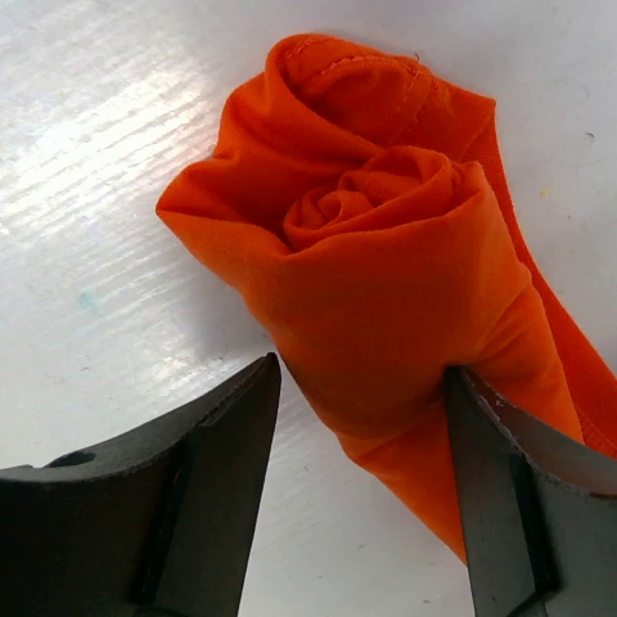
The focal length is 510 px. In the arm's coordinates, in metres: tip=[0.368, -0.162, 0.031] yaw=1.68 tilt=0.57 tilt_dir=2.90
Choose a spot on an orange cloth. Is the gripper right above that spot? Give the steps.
Orange cloth: pixel (350, 202)
Going straight down, the gripper lands at: (361, 371)
Offset right in the picture: about -0.004 m
Offset up in the picture: about 0.050 m
Picture right, in the arm's axes = (cos(yaw), sin(yaw)) = (cos(1.68), sin(1.68)) = (-0.109, 0.994)
Picture up, in the arm's axes = (-sin(yaw), cos(yaw)) = (-0.994, -0.109)
Move = offset right * picture right + offset up * picture up = -0.004 * (-0.109, 0.994) + 0.050 * (-0.994, -0.109) = (-0.049, -0.009) m
New position = tip + move = (0.368, -0.162) + (-0.049, -0.009) = (0.319, -0.171) m
Length of the move = sqrt((-0.049)^2 + (-0.009)^2) = 0.050 m
Lined up (within 0.02 m)? 0.050 >= 0.02, so no
